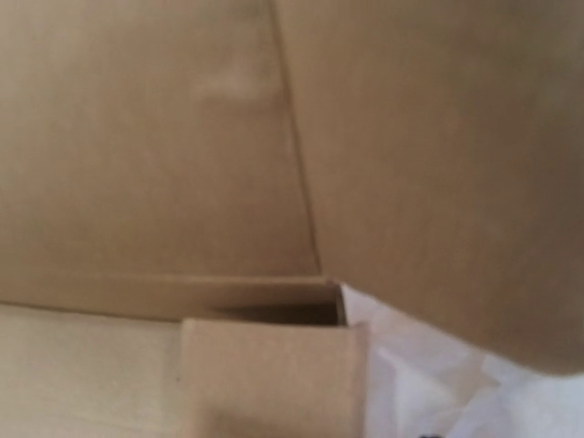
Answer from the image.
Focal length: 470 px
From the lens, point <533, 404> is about 124 millimetres away.
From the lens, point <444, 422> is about 127 millimetres away.
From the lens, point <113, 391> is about 144 millimetres away.
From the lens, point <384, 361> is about 135 millimetres away.
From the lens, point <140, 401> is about 142 millimetres away.
